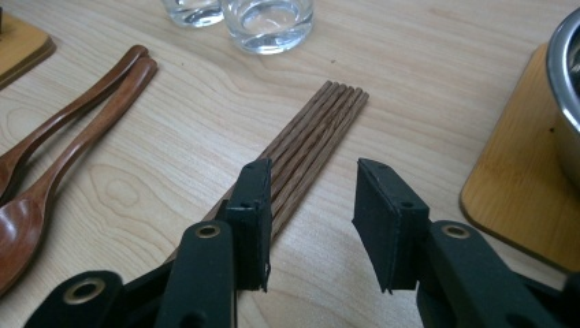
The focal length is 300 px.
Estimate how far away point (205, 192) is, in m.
0.16
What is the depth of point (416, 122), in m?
0.17
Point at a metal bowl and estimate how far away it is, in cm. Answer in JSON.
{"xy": [562, 60], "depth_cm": 11.1}
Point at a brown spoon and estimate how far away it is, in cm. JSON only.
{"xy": [22, 212], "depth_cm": 15.2}
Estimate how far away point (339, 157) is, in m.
0.16
